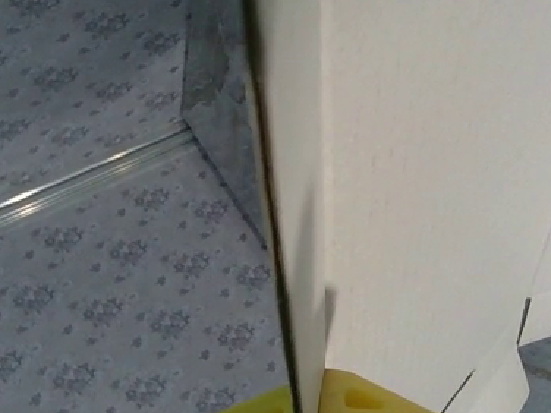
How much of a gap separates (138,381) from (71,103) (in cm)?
35.2

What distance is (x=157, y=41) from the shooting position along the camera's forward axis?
68.6 cm

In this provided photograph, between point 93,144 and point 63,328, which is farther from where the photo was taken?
point 93,144

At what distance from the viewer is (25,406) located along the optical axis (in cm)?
69.3

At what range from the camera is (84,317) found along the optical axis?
2.459ft

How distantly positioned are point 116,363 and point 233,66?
1.299 ft

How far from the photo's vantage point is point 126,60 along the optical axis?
27.06 inches

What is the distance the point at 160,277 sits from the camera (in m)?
0.79

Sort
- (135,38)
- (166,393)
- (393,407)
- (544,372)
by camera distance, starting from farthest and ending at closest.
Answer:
(166,393)
(135,38)
(544,372)
(393,407)

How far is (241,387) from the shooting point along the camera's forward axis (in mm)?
739

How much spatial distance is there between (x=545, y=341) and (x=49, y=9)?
0.53m

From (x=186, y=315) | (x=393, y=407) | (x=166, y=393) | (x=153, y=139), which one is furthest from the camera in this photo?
(x=153, y=139)

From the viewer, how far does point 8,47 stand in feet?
1.88

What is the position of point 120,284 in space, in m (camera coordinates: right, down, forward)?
(-0.205, 0.104, 0.775)

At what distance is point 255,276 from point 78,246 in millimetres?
244

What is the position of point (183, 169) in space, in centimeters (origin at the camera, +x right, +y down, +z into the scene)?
(-13.7, -5.6, 86.7)

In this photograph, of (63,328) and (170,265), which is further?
(170,265)

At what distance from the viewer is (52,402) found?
27.54 inches

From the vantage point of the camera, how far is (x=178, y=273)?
0.79 metres

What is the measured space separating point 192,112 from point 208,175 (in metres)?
0.11

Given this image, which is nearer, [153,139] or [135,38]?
[135,38]

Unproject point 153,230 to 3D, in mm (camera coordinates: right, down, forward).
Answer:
(-171, 34, 816)
